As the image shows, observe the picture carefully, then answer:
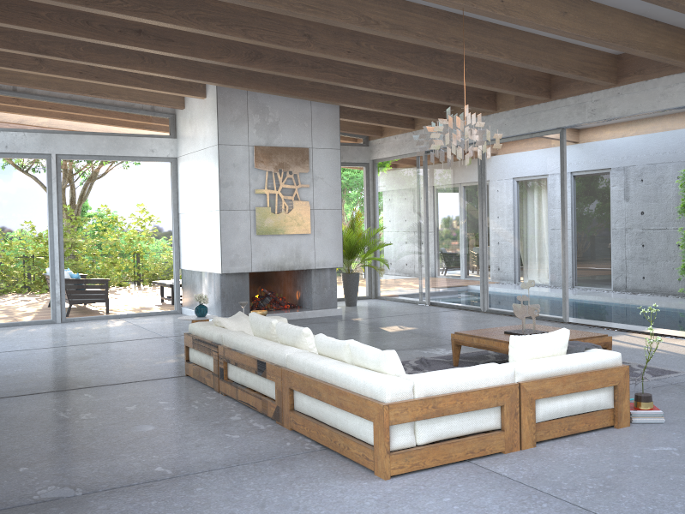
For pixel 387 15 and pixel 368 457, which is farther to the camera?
pixel 387 15

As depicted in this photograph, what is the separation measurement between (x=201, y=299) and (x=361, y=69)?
4.31 metres

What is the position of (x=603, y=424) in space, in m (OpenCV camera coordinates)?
(1.75, 1.13, 5.06)

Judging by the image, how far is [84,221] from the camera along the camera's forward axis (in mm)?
12490

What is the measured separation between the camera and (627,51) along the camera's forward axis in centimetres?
797

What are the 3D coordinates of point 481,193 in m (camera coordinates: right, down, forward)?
(2.24, -1.03, 12.14)

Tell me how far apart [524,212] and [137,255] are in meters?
6.39

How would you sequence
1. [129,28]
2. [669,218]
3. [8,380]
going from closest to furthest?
[8,380], [129,28], [669,218]

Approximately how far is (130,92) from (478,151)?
7385mm

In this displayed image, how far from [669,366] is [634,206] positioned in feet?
26.2

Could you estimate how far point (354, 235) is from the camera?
13751mm

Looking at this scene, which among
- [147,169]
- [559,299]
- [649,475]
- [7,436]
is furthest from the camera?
[147,169]

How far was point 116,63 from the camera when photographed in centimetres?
997

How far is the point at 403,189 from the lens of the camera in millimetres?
14025

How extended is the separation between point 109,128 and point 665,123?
391 inches

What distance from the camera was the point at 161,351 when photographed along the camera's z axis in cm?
904

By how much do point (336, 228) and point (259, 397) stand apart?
6636 millimetres

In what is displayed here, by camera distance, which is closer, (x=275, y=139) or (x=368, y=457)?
(x=368, y=457)

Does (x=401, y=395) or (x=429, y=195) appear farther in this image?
(x=429, y=195)

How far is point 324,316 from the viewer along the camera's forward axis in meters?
12.2

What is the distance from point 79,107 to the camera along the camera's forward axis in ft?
40.7

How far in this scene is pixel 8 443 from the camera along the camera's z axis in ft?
17.2

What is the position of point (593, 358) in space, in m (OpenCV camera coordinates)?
(1.67, 0.68, 5.00)
